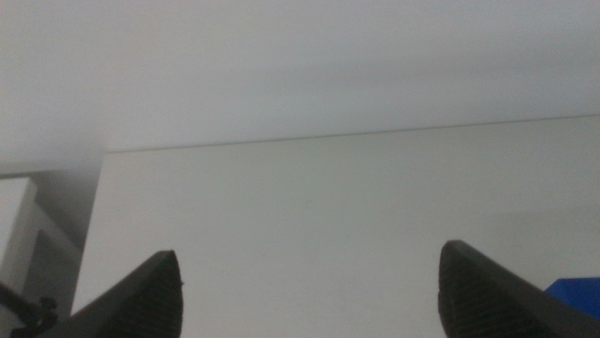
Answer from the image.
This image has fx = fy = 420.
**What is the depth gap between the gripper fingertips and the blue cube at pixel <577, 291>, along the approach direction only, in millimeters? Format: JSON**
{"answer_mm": 206}

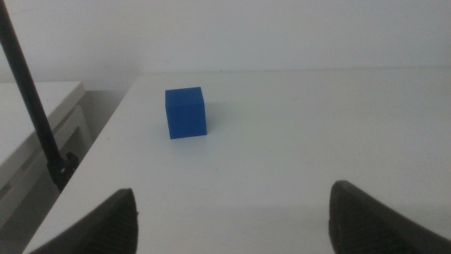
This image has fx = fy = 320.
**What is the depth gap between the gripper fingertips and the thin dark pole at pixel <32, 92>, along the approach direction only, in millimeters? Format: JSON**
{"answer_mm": 325}

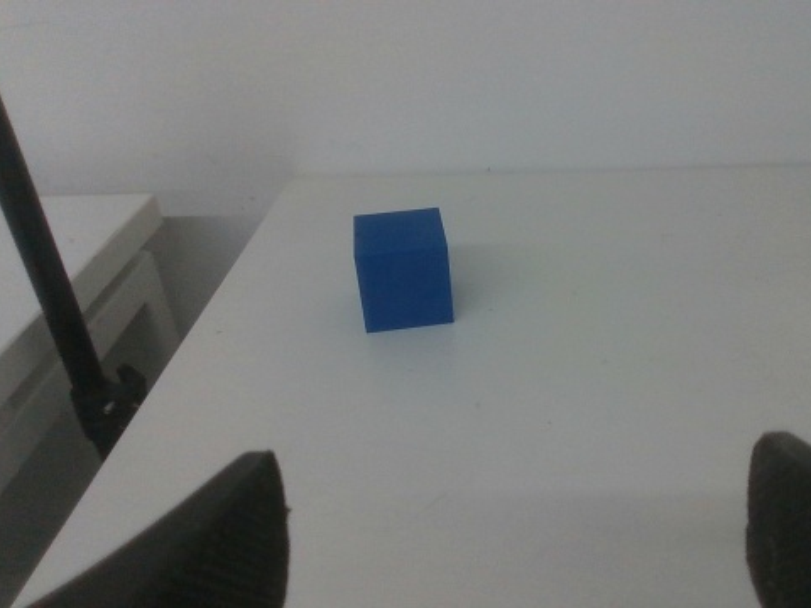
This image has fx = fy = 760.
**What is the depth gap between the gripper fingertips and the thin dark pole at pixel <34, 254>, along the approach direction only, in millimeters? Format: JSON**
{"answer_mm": 324}

